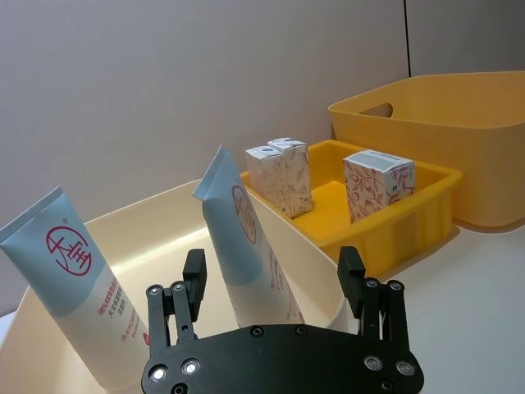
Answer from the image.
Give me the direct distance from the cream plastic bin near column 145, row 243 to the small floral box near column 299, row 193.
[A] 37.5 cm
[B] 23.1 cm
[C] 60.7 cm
[B] 23.1 cm
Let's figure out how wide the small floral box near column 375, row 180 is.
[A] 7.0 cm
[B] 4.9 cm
[A] 7.0 cm
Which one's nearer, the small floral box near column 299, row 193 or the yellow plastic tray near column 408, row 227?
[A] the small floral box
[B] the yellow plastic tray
[B] the yellow plastic tray
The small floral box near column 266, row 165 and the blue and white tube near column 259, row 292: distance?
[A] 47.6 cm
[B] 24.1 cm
[B] 24.1 cm
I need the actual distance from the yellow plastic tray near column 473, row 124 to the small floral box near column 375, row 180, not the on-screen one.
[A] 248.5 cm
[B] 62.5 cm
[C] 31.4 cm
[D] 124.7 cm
[C] 31.4 cm
